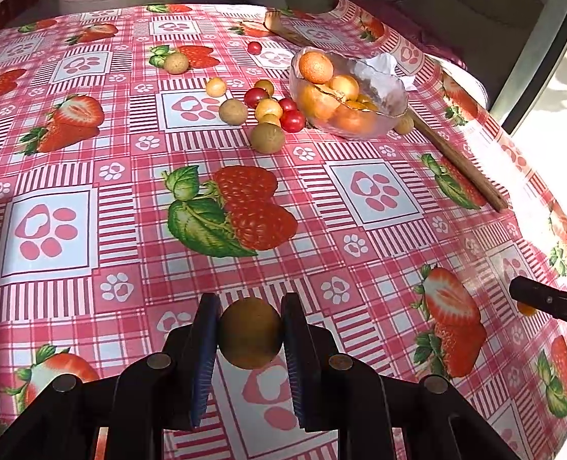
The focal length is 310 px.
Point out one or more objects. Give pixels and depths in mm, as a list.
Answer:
- brown fruit (250,334): 107 mm

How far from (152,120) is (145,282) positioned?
154 mm

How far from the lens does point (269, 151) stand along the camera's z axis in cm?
24.3

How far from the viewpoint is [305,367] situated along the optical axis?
0.082 meters

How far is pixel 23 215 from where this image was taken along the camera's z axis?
0.159 meters

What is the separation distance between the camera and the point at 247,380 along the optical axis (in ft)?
0.485

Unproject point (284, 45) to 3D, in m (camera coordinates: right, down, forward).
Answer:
(0.007, -0.276, 0.415)

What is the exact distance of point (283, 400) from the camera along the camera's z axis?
146 millimetres

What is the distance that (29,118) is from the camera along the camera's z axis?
0.212 metres

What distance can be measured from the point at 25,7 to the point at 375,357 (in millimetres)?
3806

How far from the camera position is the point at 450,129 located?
0.373m

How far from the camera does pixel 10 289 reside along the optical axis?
0.131 m

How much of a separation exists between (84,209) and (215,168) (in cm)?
10.0

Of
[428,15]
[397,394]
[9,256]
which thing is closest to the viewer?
[397,394]

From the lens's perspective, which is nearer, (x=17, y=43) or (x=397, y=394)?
(x=397, y=394)

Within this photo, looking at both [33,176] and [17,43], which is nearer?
[33,176]

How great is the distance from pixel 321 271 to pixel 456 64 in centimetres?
104.9

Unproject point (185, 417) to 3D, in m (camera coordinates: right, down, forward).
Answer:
(-0.023, 0.047, 0.066)
